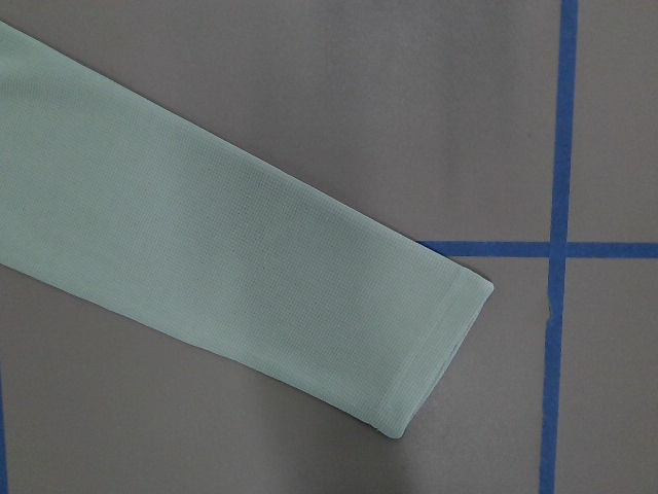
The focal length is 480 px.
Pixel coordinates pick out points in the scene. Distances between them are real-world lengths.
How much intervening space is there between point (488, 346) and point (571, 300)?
0.059m

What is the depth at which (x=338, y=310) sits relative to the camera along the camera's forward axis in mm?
323

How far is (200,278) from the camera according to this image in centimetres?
33.4

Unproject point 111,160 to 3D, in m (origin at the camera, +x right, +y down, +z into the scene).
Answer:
(-0.154, -0.060, 0.334)

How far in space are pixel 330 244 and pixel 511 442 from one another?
17.8 cm

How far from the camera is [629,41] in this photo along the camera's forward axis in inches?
11.14

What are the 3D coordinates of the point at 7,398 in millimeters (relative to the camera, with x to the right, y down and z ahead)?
(-248, 118, 363)

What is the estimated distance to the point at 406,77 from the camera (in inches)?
11.90

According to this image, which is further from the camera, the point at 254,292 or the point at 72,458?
the point at 72,458

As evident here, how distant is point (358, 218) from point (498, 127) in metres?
0.105

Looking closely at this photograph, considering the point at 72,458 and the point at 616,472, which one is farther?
the point at 72,458

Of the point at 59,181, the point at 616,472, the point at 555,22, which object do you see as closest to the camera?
the point at 555,22

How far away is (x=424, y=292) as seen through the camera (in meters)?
0.313

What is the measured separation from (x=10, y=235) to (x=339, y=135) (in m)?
0.253

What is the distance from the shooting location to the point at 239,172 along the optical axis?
32.2 centimetres

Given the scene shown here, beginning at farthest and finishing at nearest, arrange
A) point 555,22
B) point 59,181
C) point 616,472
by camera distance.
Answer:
point 59,181 → point 616,472 → point 555,22

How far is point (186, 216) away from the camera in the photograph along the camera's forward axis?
1.084 ft

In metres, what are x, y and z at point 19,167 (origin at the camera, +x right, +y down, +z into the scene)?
(-0.226, -0.057, 0.344)

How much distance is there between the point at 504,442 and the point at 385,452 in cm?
8.0

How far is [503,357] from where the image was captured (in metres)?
0.311

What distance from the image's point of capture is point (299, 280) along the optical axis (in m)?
0.325

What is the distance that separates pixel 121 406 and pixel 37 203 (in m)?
0.160
